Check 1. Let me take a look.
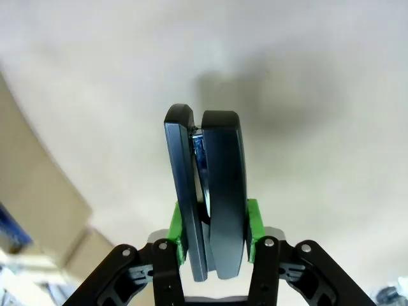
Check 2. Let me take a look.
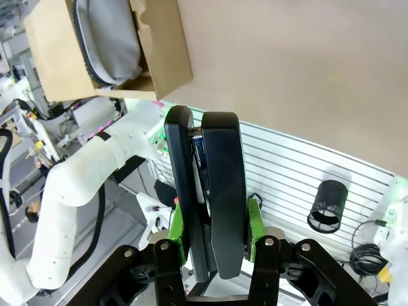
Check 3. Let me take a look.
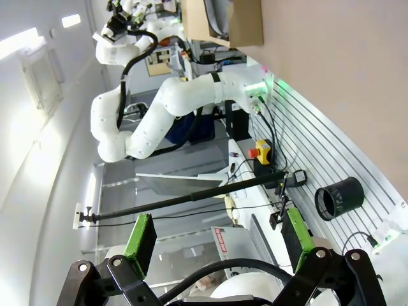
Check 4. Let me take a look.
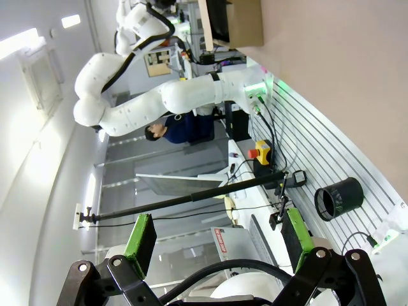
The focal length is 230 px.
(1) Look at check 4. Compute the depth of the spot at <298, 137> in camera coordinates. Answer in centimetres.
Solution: 70.9 cm.
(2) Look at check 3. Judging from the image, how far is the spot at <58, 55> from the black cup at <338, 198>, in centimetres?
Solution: 372.0 cm.
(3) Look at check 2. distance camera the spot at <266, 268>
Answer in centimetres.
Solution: 8.8 cm.
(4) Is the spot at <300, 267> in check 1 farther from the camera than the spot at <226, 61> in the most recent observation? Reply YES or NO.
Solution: NO.
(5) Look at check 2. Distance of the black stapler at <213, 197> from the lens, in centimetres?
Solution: 11.9 cm.
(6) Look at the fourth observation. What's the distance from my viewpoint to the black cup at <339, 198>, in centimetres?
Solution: 44.8 cm.
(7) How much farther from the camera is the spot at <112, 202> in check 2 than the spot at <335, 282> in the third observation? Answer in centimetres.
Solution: 340.1 cm.
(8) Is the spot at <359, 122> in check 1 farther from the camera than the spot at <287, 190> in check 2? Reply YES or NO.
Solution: NO.
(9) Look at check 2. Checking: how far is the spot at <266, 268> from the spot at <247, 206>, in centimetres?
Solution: 4.0 cm.
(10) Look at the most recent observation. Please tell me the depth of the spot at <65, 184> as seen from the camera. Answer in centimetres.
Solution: 254.6 cm.
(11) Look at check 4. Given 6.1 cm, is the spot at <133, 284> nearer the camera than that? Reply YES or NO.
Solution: NO.
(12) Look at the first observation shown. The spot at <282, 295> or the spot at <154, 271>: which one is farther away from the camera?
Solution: The spot at <282, 295>.
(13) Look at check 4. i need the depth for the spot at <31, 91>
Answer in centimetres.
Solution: 201.5 cm.
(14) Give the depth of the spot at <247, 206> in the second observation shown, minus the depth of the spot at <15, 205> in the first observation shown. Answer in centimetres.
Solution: -4.5 cm.
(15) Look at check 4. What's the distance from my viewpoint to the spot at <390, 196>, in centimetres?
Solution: 35.7 cm.
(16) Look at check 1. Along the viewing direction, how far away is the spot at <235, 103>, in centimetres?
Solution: 16.1 cm.
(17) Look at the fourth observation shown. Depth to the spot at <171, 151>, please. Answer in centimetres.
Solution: 438.5 cm.
